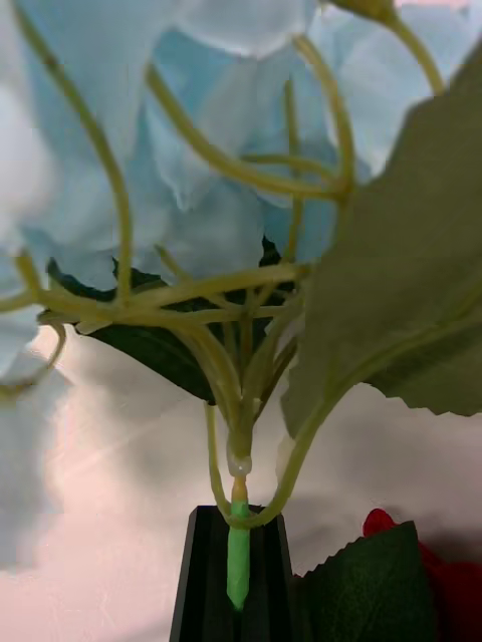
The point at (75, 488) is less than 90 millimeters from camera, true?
No
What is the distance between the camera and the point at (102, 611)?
Approx. 144 millimeters
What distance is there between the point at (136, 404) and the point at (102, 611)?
Approx. 80 millimeters
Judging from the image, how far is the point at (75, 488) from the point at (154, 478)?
Approx. 31 millimeters
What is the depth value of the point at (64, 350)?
Approx. 143 millimeters
